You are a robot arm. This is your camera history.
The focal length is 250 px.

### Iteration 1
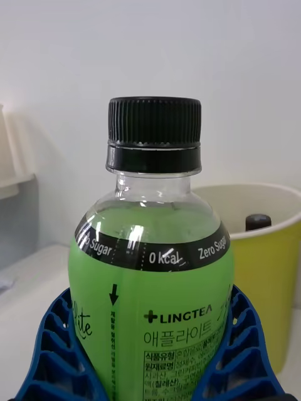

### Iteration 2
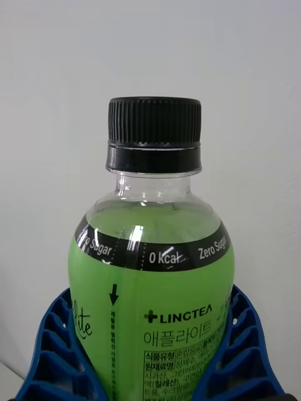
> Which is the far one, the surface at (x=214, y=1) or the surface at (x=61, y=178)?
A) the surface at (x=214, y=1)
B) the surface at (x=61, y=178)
B) the surface at (x=61, y=178)
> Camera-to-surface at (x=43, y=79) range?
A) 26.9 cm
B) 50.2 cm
A) 26.9 cm
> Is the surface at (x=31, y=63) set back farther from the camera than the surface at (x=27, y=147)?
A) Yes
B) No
B) No
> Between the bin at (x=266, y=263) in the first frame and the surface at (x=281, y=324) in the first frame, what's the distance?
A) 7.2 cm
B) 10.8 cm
B) 10.8 cm
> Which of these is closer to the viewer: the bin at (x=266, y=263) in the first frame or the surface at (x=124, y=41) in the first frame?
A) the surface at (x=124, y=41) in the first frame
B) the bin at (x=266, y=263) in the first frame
B) the bin at (x=266, y=263) in the first frame
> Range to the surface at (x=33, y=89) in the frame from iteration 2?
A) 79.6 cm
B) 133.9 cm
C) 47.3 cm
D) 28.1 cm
D) 28.1 cm
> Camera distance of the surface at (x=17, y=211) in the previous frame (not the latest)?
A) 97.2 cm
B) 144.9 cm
A) 97.2 cm
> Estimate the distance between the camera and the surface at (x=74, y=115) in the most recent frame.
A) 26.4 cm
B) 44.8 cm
A) 26.4 cm
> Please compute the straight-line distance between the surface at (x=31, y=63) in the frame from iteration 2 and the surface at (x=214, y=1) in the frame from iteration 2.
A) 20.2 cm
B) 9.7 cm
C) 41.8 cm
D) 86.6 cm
A) 20.2 cm
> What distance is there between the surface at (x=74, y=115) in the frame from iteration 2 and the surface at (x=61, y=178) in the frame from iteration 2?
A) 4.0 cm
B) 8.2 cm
B) 8.2 cm
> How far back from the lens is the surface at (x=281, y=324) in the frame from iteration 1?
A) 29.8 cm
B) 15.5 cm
A) 29.8 cm
